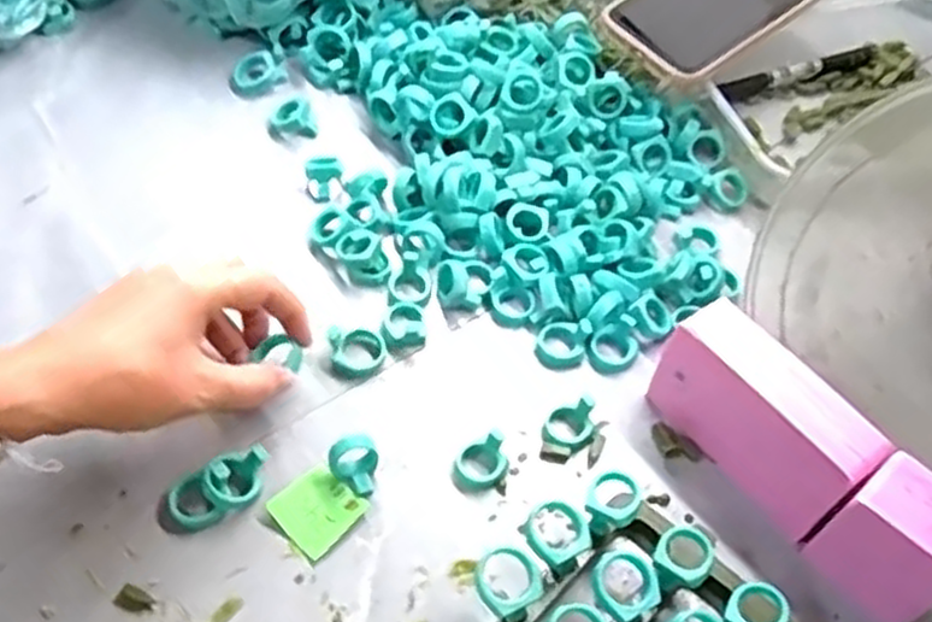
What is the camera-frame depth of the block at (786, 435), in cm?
45.1
